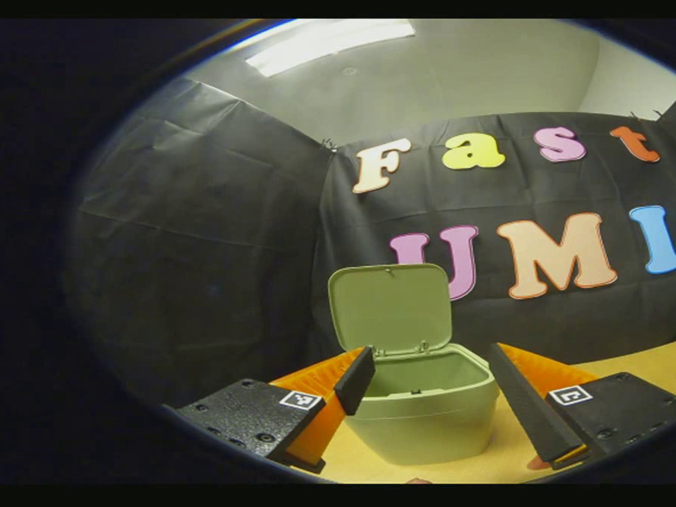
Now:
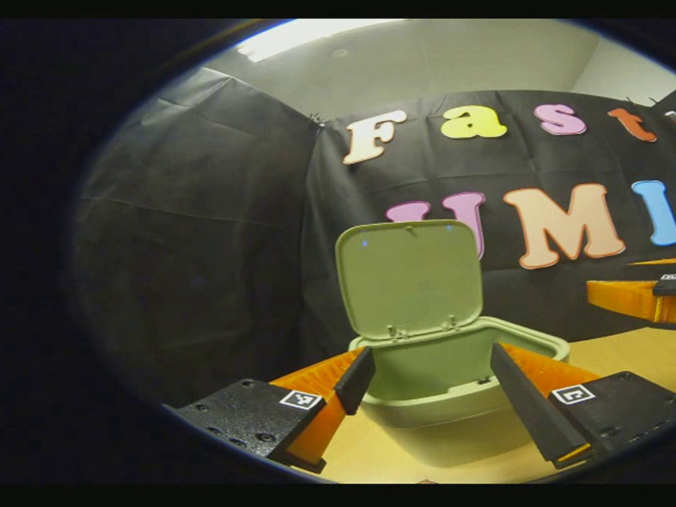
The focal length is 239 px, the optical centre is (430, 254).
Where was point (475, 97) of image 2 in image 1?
[476, 123]
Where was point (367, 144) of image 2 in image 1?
[374, 173]
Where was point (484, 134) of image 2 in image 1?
[483, 164]
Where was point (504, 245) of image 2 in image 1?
[495, 276]
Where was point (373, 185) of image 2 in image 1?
[378, 215]
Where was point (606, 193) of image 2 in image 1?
[601, 222]
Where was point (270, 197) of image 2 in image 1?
[283, 223]
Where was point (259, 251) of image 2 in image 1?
[273, 272]
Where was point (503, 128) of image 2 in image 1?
[501, 158]
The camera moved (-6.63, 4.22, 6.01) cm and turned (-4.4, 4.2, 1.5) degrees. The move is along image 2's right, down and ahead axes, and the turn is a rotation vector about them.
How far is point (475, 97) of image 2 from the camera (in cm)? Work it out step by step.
Same point in image 1: (476, 123)
Lens distortion: too large to triangulate
Depth by eye ≈ 77.6 cm
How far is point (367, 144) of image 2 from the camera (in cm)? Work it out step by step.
Same point in image 1: (374, 173)
Lens distortion: too large to triangulate
Depth by eye ≈ 84.1 cm
